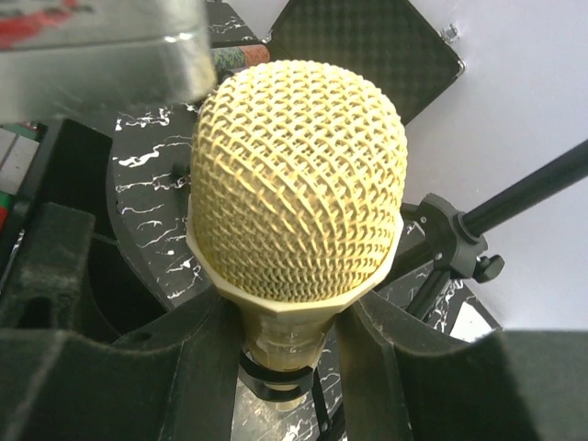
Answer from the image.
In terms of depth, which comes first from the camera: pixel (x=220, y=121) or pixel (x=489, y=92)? pixel (x=220, y=121)
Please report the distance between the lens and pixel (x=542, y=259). 602mm
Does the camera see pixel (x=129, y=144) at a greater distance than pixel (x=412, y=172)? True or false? false
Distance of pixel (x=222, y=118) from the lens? 66mm
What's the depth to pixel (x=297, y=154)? 63mm
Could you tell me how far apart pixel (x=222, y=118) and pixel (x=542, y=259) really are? 693mm
